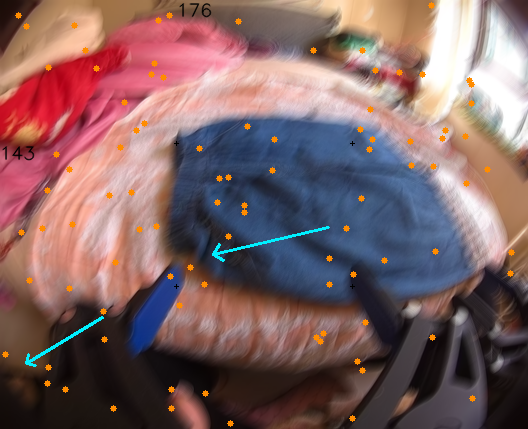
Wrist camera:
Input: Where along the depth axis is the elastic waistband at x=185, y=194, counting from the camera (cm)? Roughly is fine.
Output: In camera coordinates, the elastic waistband at x=185, y=194 has a depth of 21 centimetres.
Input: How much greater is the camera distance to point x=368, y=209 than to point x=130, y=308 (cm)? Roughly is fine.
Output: The offset in depth of point x=368, y=209 relative to point x=130, y=308 is 18 centimetres.
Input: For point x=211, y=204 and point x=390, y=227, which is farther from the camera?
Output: Depth comparison of point x=211, y=204 and point x=390, y=227: the farther is point x=390, y=227.
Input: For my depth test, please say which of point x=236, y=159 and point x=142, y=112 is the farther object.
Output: When point x=236, y=159 and point x=142, y=112 are compared by camera distance, the farther is point x=142, y=112.
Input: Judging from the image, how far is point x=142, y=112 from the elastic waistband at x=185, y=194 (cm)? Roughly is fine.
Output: The estimated distance from the elastic waistband at x=185, y=194 to point x=142, y=112 is 41 centimetres.
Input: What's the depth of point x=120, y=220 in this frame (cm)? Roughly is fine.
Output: The scene depth at point x=120, y=220 is 20 centimetres.
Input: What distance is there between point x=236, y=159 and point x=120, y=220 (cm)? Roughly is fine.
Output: Taking depth into account, point x=236, y=159 and point x=120, y=220 are 18 centimetres apart.
